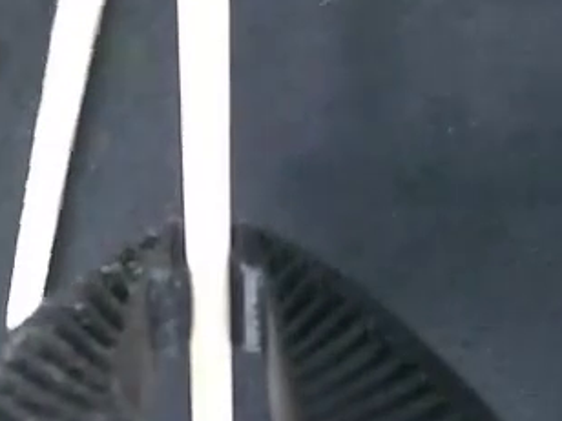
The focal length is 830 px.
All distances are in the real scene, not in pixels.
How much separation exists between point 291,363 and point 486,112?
66 mm

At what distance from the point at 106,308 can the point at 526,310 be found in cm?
9.0

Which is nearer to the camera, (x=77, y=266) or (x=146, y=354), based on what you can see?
(x=146, y=354)

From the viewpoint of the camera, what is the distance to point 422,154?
0.487 ft

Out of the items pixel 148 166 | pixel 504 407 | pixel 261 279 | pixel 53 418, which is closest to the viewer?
pixel 53 418

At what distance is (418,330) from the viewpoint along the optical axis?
0.165 metres

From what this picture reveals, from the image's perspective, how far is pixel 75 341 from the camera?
0.103 m

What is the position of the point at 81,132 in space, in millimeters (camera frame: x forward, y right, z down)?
(141, -34, -13)

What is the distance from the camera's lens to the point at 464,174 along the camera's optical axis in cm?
15.1

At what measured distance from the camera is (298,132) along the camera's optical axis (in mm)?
145

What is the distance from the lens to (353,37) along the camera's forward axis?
0.453 feet

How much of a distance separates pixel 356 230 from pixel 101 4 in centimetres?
6.1

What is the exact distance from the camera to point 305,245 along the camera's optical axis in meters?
0.155

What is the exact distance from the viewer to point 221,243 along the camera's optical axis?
13.0 cm

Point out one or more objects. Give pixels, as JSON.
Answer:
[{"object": "single chopstick", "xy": [203, 77]}]

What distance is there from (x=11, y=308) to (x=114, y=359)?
0.201ft

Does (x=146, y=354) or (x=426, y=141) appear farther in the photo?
(x=426, y=141)

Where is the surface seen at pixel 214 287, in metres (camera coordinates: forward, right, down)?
(0.133, -0.011, 0.012)
